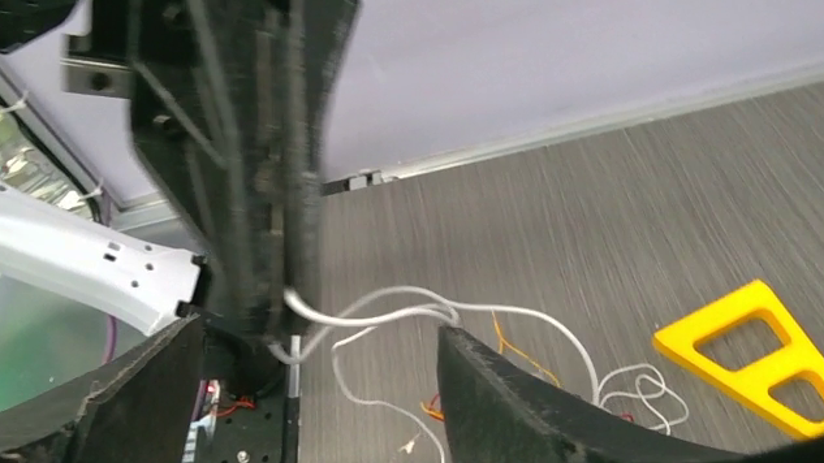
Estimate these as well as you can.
Question: Distance from the jaw tips to the yellow plastic triangle along the approach axis?
Answer: Close to 177 mm.

Question: Sideways adjustment for the yellow plastic triangle?
Answer: Roughly 334 mm to the right.

